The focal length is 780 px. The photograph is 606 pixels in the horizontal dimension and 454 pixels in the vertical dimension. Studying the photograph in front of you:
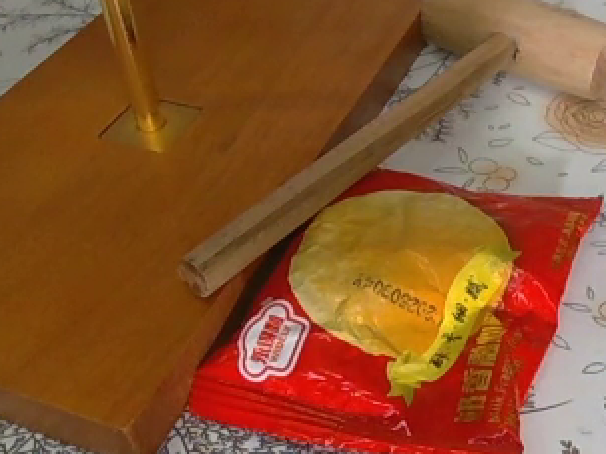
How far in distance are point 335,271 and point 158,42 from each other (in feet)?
0.462

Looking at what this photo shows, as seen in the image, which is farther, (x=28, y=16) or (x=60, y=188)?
(x=28, y=16)

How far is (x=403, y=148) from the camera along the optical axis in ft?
0.897

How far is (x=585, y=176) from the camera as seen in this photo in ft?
0.834

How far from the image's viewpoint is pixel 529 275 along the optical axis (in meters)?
0.207

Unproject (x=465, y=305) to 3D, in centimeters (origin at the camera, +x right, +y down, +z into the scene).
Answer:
(4.3, 2.1, 20.3)

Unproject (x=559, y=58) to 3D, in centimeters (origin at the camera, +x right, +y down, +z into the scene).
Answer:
(9.0, -5.9, 27.3)

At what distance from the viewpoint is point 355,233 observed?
8.51 inches

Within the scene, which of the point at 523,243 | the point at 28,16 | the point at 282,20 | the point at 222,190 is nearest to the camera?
the point at 523,243

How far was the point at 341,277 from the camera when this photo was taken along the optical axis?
20.6 centimetres

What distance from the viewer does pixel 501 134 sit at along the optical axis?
0.901ft

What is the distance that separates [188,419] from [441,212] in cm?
9.0

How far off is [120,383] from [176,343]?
0.017 m

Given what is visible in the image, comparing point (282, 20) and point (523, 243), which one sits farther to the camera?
point (282, 20)

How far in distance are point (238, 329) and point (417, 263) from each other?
5.1cm

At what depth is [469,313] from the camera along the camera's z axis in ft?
0.666

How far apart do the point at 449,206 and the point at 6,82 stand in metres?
0.199

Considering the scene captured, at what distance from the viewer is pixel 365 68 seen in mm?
280

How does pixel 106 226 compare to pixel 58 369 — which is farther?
pixel 106 226

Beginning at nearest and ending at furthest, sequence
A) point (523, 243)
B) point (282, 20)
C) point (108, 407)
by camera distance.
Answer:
point (108, 407)
point (523, 243)
point (282, 20)

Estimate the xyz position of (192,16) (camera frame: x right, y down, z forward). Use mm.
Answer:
(-42, -80, 317)

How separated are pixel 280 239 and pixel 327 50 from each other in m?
0.095

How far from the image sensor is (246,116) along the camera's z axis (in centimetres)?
26.5
